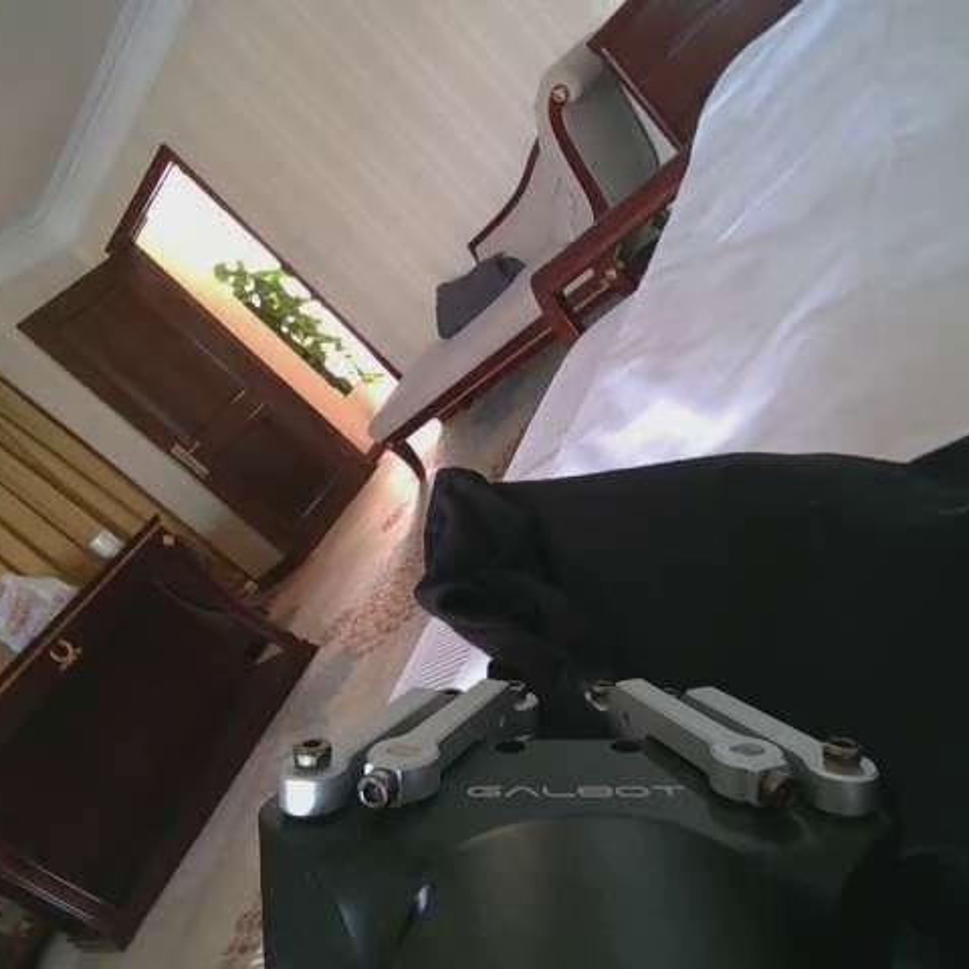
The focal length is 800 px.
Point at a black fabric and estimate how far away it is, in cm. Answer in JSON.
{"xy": [467, 293], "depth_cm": 362.6}
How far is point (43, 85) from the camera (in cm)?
346.9
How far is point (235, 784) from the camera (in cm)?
269.0
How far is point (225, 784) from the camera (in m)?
2.705
